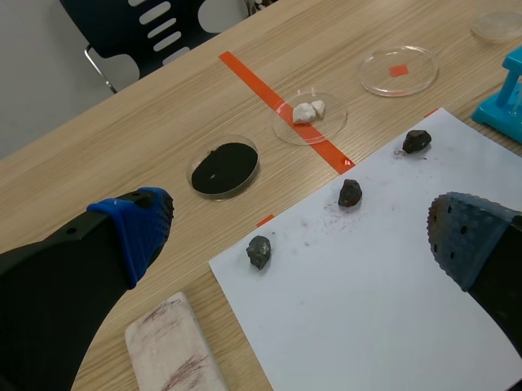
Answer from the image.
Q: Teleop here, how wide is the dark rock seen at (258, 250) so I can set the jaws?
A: 2.3 cm
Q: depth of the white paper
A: 26.1 cm
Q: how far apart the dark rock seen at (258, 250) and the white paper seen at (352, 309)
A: 9.4 cm
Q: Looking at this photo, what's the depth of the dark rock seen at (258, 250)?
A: 29.2 cm
